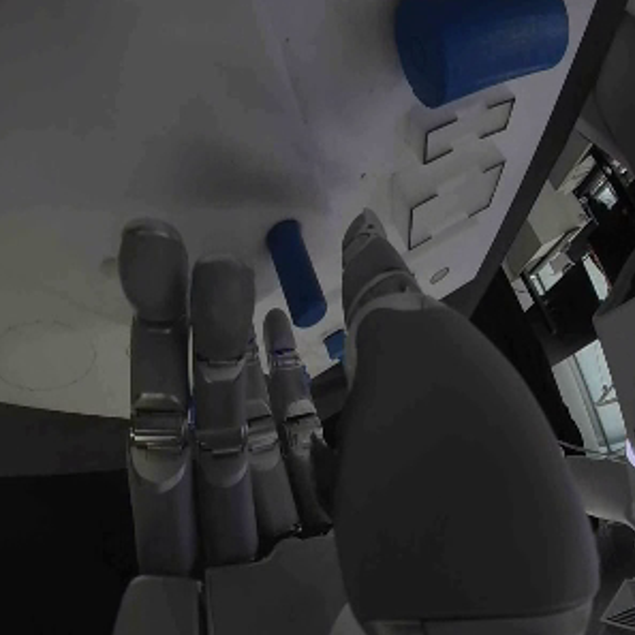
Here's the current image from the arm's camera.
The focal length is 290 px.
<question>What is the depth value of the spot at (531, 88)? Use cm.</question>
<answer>11.8 cm.</answer>
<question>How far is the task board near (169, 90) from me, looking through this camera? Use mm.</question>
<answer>64 mm.</answer>
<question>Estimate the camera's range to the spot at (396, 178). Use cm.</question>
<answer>14.6 cm.</answer>
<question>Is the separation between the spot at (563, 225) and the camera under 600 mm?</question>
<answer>No.</answer>
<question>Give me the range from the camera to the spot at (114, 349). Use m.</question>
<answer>0.144 m.</answer>
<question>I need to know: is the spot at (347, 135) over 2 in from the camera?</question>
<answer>Yes.</answer>
